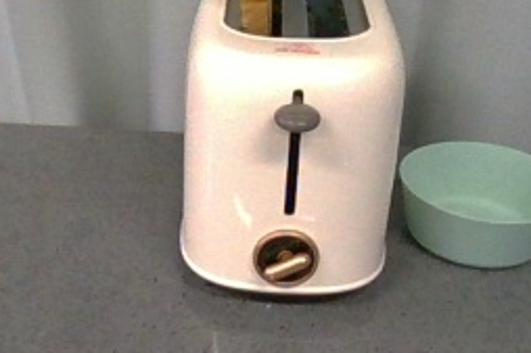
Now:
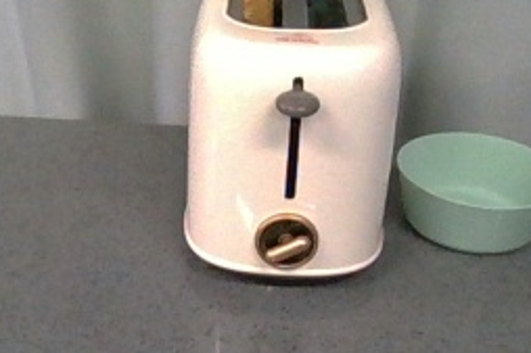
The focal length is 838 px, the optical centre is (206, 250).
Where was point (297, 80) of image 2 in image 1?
[297, 93]
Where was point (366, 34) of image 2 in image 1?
[368, 44]
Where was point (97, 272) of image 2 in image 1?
[90, 288]
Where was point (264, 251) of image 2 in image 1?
[263, 268]
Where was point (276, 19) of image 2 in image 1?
[275, 26]
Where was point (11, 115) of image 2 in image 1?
[3, 122]
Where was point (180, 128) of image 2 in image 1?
[177, 137]
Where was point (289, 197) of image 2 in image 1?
[288, 213]
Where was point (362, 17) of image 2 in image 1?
[364, 25]
